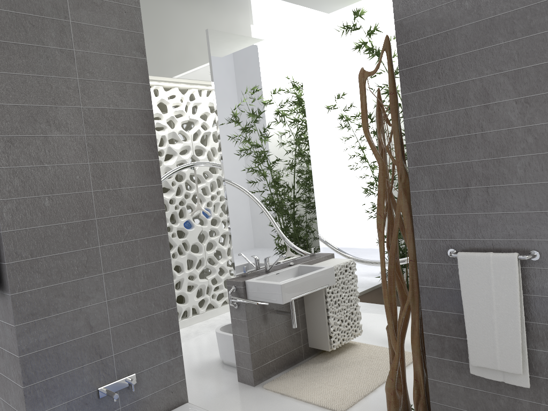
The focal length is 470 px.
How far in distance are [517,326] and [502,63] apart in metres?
1.24

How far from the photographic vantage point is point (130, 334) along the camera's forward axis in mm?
2373

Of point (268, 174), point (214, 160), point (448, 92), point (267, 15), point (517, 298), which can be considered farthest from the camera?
point (267, 15)

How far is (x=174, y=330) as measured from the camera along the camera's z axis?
8.39ft

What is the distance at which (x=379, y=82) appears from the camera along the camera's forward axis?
7.28 m

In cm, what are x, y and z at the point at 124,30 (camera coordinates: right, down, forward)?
(-76, -89, 242)

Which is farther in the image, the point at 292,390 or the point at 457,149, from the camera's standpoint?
the point at 292,390

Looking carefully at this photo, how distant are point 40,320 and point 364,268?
7.05m

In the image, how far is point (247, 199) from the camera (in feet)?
13.0

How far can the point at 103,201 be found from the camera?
90.5 inches

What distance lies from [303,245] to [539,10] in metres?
2.80

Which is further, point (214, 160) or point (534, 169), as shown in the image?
point (214, 160)

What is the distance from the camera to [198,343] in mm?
4977

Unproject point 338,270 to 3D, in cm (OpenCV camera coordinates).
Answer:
(57, 57, 417)

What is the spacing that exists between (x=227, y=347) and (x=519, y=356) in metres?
2.58

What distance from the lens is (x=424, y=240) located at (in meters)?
2.61

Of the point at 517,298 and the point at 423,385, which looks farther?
the point at 423,385

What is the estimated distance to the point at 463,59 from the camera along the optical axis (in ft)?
7.73

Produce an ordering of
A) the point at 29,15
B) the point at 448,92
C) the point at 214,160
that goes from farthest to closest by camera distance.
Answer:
1. the point at 214,160
2. the point at 448,92
3. the point at 29,15

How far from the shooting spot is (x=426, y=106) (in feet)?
8.26

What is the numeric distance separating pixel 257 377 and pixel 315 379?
463 millimetres

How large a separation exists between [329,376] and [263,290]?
2.96 feet

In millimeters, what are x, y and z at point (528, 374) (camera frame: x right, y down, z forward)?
(1213, 807, 2262)
